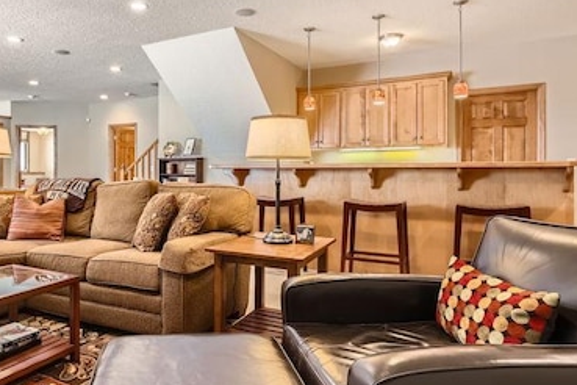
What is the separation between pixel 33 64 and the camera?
563 cm

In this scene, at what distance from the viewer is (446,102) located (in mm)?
5897

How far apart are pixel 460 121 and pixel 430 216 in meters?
2.63

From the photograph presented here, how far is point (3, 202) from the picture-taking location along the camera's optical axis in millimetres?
3070

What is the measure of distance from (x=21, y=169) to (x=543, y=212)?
388 inches

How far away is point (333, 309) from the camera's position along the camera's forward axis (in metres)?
1.77

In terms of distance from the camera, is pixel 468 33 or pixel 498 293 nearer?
pixel 498 293

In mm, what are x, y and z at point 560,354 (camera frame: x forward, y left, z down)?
(1084, -573, 351)

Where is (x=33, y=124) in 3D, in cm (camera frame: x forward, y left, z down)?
(854, 540, -145)

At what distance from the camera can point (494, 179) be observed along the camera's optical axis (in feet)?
12.6

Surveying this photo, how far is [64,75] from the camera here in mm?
6327

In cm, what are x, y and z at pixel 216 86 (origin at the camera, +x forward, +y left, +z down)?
(544, 92, -132)

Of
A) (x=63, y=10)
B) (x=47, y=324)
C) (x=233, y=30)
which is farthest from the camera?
(x=233, y=30)

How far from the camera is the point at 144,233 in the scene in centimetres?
273

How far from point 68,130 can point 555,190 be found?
8.28 m

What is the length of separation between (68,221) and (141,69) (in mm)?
3613

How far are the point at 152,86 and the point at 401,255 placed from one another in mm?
5420

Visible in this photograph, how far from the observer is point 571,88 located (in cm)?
565

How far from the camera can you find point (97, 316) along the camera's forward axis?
2.52 m

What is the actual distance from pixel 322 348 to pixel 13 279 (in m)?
1.62

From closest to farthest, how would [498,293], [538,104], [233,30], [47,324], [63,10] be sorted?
[498,293], [47,324], [63,10], [233,30], [538,104]

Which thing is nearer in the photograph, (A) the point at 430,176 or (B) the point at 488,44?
(A) the point at 430,176
